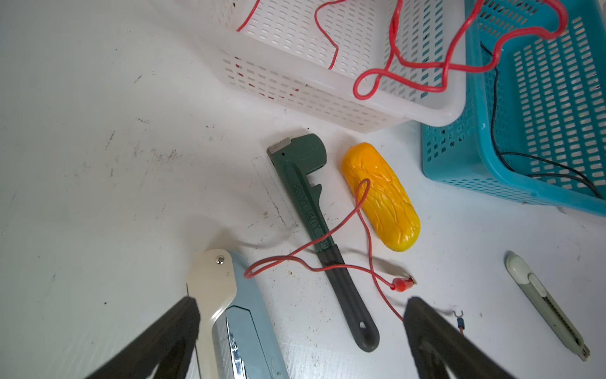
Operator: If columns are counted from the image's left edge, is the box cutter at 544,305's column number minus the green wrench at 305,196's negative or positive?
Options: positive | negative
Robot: positive
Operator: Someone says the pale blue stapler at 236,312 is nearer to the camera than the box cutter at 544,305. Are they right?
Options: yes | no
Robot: yes
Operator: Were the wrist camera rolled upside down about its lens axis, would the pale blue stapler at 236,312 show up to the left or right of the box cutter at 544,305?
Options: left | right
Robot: right
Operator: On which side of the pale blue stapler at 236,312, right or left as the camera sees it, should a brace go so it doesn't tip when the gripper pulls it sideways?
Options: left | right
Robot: right
